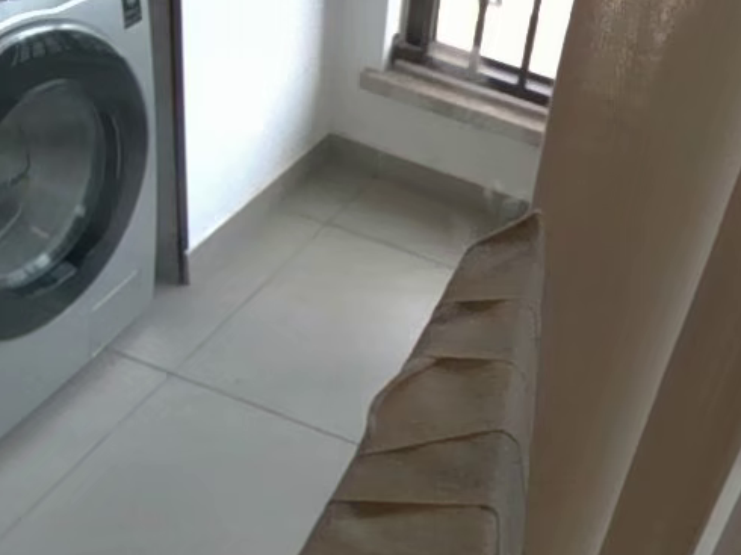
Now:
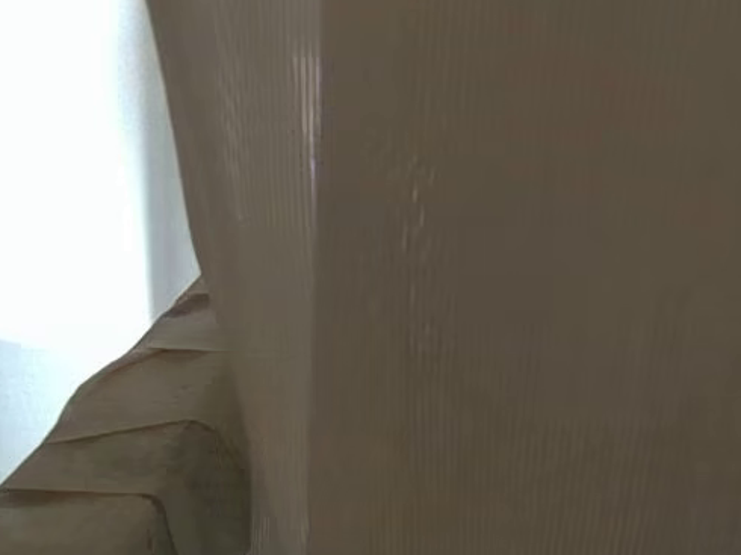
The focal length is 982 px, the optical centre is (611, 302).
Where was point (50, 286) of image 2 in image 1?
out of view
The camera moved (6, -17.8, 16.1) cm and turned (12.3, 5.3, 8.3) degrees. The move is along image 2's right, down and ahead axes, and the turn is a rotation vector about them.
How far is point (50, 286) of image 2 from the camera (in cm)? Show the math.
In image 1: out of view, so can't triangulate
Depth by eye ≈ 166.8 cm
